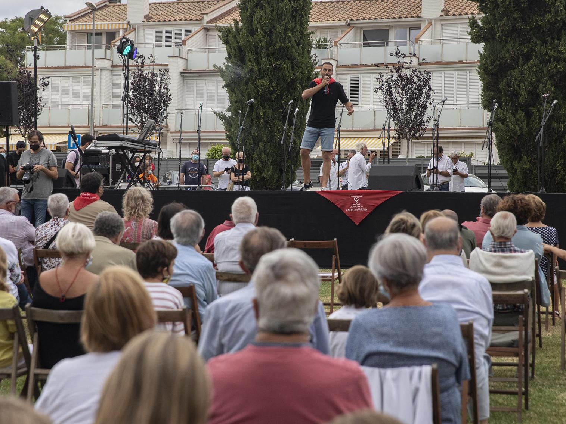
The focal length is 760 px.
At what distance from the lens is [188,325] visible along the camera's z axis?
11.7ft

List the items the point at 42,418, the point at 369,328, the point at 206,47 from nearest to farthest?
1. the point at 42,418
2. the point at 369,328
3. the point at 206,47

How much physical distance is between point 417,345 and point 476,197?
7507 mm

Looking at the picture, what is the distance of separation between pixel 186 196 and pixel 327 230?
2.03 meters

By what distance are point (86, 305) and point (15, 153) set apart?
10.2 meters

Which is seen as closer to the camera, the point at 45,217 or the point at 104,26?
the point at 45,217

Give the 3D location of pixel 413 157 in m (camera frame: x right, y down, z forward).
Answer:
(5.73, -2.38, 33.32)

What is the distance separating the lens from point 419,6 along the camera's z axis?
37.4 m

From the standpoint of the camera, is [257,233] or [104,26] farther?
[104,26]

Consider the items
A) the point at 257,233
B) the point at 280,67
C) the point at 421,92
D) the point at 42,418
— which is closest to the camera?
the point at 42,418

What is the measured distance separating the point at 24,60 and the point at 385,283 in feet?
139

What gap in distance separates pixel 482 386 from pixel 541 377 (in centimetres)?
210

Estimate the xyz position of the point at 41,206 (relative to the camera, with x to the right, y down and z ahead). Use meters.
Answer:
(-3.18, -0.07, 9.99)

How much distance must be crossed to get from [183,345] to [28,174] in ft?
29.8

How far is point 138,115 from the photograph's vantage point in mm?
34020

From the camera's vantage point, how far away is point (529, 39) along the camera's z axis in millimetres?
13457

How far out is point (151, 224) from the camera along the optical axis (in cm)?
676

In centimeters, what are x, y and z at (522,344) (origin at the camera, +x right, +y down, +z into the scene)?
(145, 80, 462)

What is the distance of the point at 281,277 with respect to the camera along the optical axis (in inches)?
92.3

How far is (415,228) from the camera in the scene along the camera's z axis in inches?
194

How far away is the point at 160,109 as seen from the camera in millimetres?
34179

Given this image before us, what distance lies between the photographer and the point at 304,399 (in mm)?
2147

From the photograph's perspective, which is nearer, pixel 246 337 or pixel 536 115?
pixel 246 337
